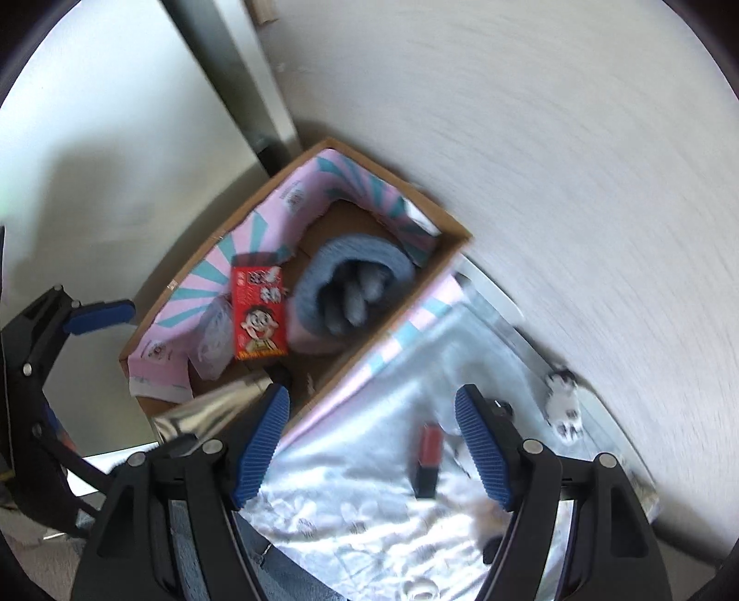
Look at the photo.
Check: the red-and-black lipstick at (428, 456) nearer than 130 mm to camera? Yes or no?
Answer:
No
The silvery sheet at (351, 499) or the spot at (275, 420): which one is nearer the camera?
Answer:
The spot at (275, 420)
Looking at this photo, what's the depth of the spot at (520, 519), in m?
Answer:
0.044 m
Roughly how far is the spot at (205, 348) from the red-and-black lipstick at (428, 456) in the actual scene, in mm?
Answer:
249 mm
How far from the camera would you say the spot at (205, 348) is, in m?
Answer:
0.262 m
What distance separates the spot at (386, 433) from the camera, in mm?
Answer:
250 mm
